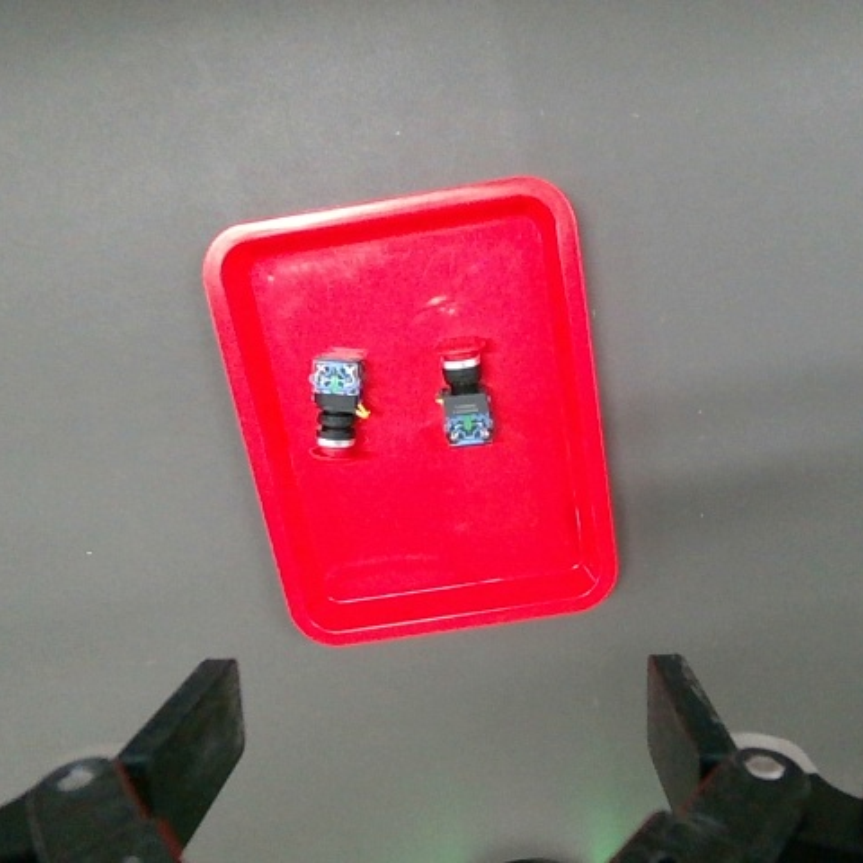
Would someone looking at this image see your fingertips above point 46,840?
yes
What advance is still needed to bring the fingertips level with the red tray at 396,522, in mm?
402 millimeters
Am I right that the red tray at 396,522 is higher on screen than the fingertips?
yes
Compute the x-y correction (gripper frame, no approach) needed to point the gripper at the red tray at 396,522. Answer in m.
0.067 meters left, then 0.041 meters down
